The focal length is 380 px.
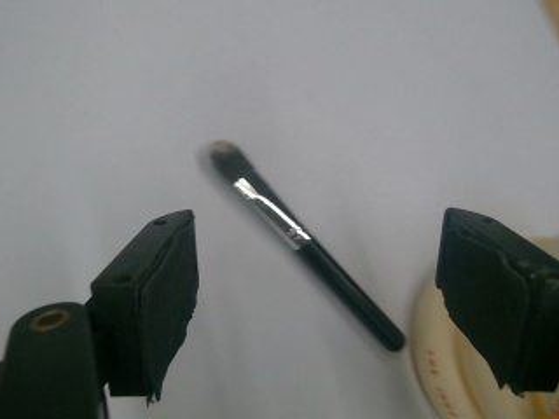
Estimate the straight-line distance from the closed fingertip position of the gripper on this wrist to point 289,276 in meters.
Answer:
0.08

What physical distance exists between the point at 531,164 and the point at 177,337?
0.28 m

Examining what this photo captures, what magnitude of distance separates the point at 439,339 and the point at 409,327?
0.03 meters

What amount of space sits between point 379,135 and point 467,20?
0.474 feet

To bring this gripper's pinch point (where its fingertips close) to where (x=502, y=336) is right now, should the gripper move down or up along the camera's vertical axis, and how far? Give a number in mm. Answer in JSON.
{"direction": "down", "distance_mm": 17}

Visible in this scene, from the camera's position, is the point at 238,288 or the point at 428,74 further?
the point at 428,74

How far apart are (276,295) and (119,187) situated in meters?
0.09

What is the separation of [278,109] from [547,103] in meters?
0.23

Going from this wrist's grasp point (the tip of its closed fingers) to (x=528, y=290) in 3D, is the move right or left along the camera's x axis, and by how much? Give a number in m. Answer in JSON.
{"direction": "right", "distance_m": 0.036}

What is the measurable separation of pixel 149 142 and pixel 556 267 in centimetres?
16.5

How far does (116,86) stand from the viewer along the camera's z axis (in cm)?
18.2

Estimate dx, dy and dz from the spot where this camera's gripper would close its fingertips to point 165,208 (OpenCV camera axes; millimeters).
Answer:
(-63, -9, 63)

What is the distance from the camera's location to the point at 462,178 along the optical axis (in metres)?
0.24

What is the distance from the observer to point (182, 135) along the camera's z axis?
0.19m

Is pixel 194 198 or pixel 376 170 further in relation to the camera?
pixel 376 170

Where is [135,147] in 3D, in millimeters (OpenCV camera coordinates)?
(-67, -29, 178)

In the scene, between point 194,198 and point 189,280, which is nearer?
point 189,280

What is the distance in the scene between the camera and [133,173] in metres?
0.17

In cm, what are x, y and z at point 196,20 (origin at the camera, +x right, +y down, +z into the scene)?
(-4.5, -10.4, 20.7)

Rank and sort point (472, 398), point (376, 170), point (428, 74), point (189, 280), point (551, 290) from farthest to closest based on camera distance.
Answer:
point (428, 74) > point (376, 170) > point (472, 398) > point (189, 280) > point (551, 290)

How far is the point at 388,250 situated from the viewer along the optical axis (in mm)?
210

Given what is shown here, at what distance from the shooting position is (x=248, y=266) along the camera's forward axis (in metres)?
0.18

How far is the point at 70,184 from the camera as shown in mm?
164

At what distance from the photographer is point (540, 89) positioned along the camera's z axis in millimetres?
298

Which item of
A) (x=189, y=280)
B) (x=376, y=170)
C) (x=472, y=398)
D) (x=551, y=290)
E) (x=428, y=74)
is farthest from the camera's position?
(x=428, y=74)

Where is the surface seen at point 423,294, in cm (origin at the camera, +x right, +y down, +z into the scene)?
(7.9, 4.6, 20.5)

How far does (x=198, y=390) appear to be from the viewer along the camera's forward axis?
160mm
